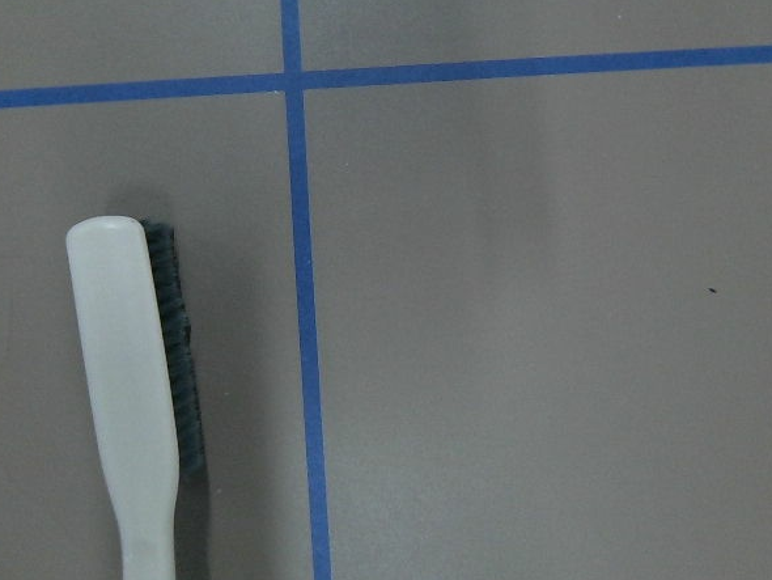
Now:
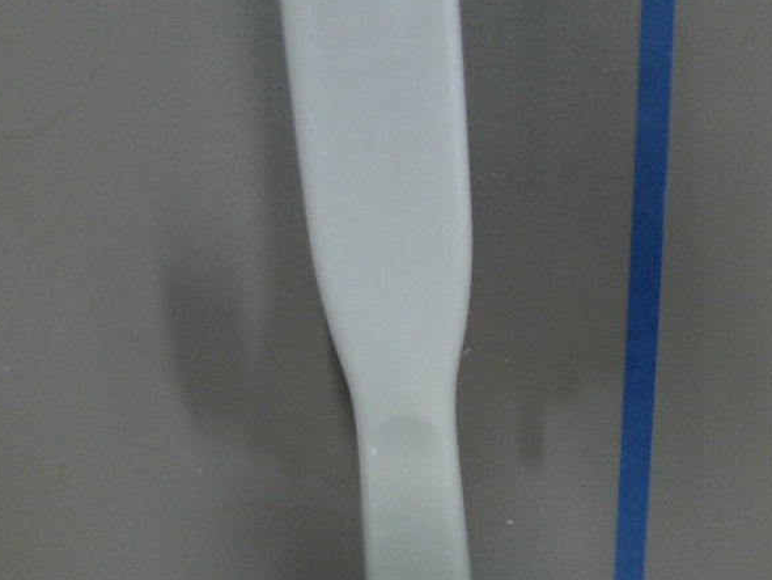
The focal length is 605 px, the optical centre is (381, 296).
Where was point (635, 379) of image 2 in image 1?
[315, 501]
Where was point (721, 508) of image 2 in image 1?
[374, 574]
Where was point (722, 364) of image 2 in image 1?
[364, 490]
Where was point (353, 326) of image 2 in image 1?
[120, 496]
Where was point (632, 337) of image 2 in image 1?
[311, 477]
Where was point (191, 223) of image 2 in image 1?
[64, 428]
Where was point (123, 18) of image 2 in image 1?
[25, 323]
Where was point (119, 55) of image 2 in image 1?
[23, 342]
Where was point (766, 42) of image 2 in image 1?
[365, 317]
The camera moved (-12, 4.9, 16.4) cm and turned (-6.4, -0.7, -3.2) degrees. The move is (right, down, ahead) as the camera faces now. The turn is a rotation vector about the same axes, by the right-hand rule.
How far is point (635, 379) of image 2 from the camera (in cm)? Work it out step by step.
Same point in image 1: (315, 501)
Lens distortion: small
Corrected for the turn = (315, 501) rotated by (6.4, 0.7, 3.2) degrees = (315, 424)
Shift in x = 315 - 635 = -320 px
Pixels from centre = 315 - 381 = -66 px
Depth = (focal length * move right - pixels from centre * move ahead) / shift = (605 * (-12) - (-66) * 16.4) / (-320) = (-7260 - (-1082.4)) / (-320) = -6177.6 / (-320) = 19.3 cm
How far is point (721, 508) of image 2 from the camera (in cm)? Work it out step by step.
Same point in image 1: (374, 574)
Lens distortion: small
Corrected for the turn = (374, 574) rotated by (6.4, 0.7, 3.2) degrees = (369, 495)
Shift in x = 369 - 721 = -352 px
Pixels from centre = 369 - 381 = -12 px
Depth = (focal length * move right - pixels from centre * move ahead) / shift = (605 * (-12) - (-12) * 16.4) / (-352) = (-7260 - (-196.8)) / (-352) = -7063.2 / (-352) = 20.1 cm
